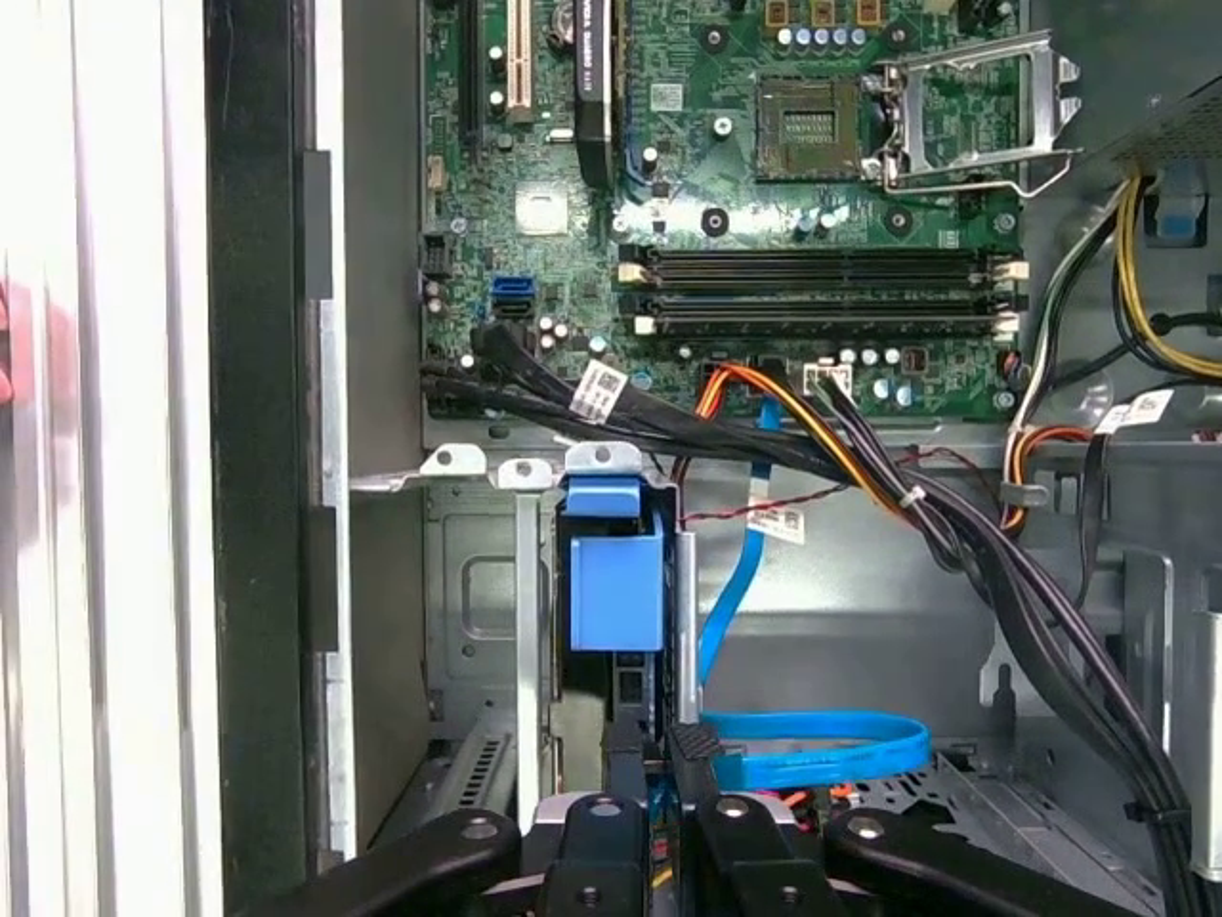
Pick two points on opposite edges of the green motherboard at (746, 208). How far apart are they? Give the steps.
Real size ≈ 24.3 cm
Opposite edges: (425, 204), (1017, 212)
Size in pixels = √((1017 - 425)² + (212 - 204)²) = 592 px
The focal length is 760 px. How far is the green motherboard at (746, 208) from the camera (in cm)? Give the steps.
Depth = focal length · real size / size in pixels = 760 · 24.3 / 592 = 31.2 cm
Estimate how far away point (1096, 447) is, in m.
0.248
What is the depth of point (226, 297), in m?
0.157
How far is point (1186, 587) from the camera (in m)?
0.219
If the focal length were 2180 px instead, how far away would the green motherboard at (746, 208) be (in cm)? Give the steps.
Depth = focal length · real size / size in pixels = 2180 · 24.3 / 592 = 89.5 cm
